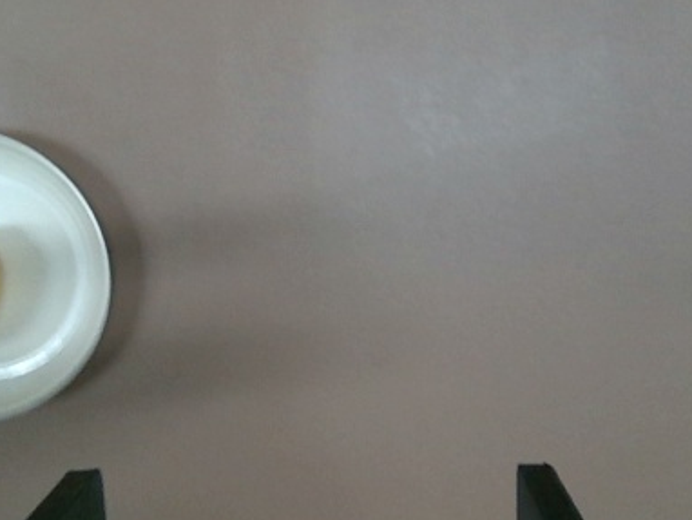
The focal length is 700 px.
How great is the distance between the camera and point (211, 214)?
497 millimetres

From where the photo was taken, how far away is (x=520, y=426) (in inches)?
20.42

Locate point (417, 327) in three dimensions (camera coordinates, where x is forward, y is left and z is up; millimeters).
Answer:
(509, -52, -48)

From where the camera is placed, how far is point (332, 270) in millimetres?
503

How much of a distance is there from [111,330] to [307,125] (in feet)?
0.661

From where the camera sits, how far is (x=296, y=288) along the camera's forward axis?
50.4 cm

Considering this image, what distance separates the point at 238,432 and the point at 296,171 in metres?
0.193

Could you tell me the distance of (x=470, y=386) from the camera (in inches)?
20.26

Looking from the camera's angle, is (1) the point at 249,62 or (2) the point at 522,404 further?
(2) the point at 522,404

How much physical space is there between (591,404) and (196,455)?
0.291 m

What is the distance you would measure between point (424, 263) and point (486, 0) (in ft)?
0.628

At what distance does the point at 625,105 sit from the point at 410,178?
164 millimetres

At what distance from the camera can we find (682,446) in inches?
20.59

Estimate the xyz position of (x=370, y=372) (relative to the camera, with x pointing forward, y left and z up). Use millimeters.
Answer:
(512, -18, -81)

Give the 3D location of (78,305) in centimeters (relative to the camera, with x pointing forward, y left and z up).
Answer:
(48.9, 18.4, -3.1)

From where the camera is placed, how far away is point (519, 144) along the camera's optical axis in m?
0.495

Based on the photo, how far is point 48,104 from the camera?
48.6cm

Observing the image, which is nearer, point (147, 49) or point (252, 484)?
point (147, 49)

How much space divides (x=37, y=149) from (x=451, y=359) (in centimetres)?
33.0

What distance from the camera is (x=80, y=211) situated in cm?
48.0
